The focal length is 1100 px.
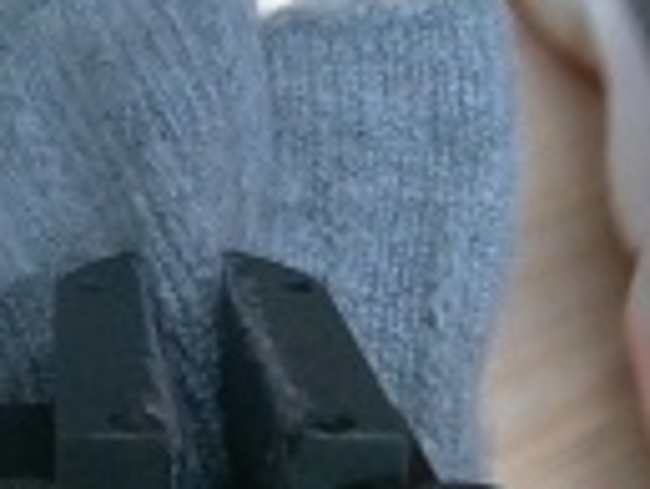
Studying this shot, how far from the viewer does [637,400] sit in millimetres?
169

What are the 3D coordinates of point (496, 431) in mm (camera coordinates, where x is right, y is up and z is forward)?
(23, -27, 163)

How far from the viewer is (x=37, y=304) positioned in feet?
0.35

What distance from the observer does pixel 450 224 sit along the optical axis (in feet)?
0.48

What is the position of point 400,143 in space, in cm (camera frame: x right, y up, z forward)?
(0.9, 1.3, 14.7)

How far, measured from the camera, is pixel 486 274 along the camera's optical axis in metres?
0.15

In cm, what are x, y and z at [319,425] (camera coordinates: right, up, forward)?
(-0.1, -1.3, 7.8)

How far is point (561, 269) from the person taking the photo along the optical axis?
6.87 inches

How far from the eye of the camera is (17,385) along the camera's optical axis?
10.3cm

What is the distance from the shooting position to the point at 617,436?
16.7 cm

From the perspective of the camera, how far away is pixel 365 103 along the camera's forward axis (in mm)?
146

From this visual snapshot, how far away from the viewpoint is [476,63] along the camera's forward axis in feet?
0.52
